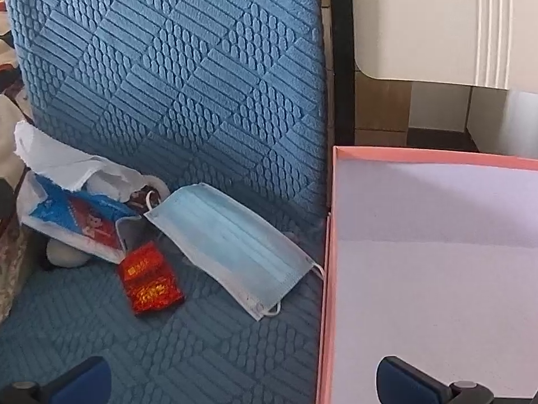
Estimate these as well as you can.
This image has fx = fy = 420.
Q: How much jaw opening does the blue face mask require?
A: The real width of the blue face mask is roughly 8.6 centimetres.
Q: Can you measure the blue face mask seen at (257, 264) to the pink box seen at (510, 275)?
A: Measured in 3D, the distance from the blue face mask seen at (257, 264) to the pink box seen at (510, 275) is 28.4 centimetres.
